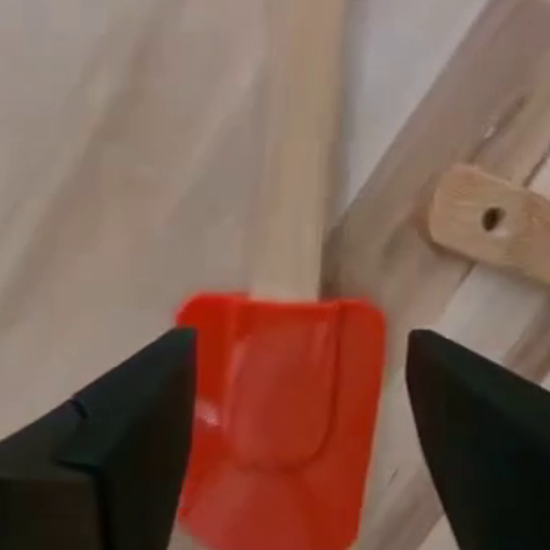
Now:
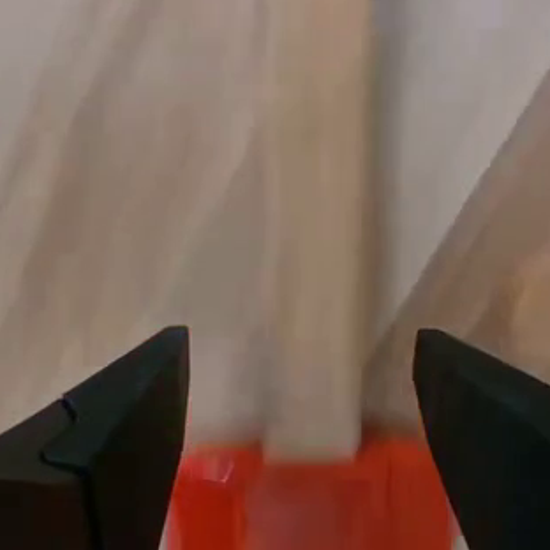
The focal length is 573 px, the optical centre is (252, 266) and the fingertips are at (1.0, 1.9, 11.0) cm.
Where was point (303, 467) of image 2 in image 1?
[277, 307]
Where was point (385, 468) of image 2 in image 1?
[337, 313]
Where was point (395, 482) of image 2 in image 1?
[344, 324]
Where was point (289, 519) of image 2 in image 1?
[265, 347]
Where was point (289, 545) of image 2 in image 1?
[264, 368]
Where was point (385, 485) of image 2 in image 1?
[337, 326]
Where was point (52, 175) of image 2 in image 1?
[110, 91]
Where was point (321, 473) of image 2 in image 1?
[291, 313]
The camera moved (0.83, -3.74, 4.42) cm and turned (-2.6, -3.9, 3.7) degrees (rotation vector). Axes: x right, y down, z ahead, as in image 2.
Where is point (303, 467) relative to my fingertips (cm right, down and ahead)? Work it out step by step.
In image 1: (277, 307)
Lens distortion: small
Corrected for the turn = (277, 307) rotated by (2.6, 3.9, -3.7) degrees = (318, 278)
Shift in y = 278 - 467 = -189 px
Pixels from centre = 278 - 266 = 12 px
Depth = (focal length * move down - pixels from centre * move ahead) / shift = (573 * (-3.74) - 12 * 4.42) / (-189) = (-2143.02 - 53.04) / (-189) = -2196.06 / (-189) = 11.6 cm
Right of the camera = (x - centre x) * depth / focal length = (303 - 252) * 11.6 / 573 = 1.0 cm
Down from the camera = (y - centre y) * depth / focal length = (467 - 266) * 11.6 / 573 = 4.1 cm
From the fingertips = (right, down, depth) - fingertips = (1.0, 4.1, 11.6) - (1.0, 1.9, 11.0) = (0.0, 2.2, 0.6) cm
Would closing now pinch that exact spot? no
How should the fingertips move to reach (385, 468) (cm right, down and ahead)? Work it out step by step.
In image 1: (337, 313)
Lens distortion: small
Corrected for the turn = (337, 313) rotated by (2.6, 3.9, -3.7) degrees = (379, 280)
Shift in y = 280 - 468 = -188 px
Pixels from centre = 280 - 266 = 14 px
Depth = (focal length * move down - pixels from centre * move ahead) / shift = (573 * (-3.74) - 14 * 4.42) / (-188) = (-2143.02 - 61.88) / (-188) = -2204.9 / (-188) = 11.7 cm
Right of the camera = (x - centre x) * depth / focal length = (385 - 252) * 11.7 / 573 = 2.7 cm
Down from the camera = (y - centre y) * depth / focal length = (468 - 266) * 11.7 / 573 = 4.1 cm
From the fingertips = (right, down, depth) - fingertips = (2.7, 4.1, 11.7) - (1.0, 1.9, 11.0) = (1.7, 2.2, 0.7) cm
Would closing now pinch that exact spot? no
